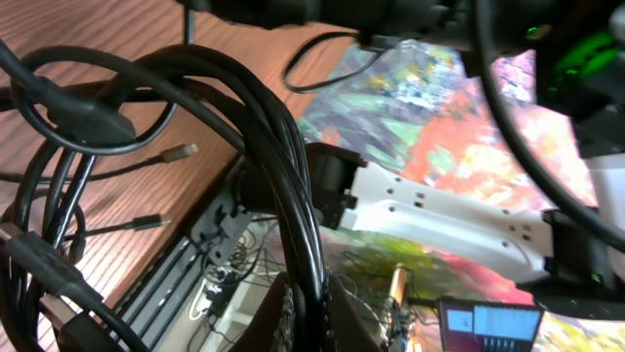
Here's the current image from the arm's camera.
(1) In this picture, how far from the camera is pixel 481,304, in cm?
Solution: Maybe 116.6 cm.
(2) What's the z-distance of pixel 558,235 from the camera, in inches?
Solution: Around 11.8 in.
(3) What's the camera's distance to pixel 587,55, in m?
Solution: The camera is 0.122 m from pixel 587,55.
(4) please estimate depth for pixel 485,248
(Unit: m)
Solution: 0.299 m, roughly.
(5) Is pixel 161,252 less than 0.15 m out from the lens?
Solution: No
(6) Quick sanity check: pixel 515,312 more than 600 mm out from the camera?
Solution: Yes
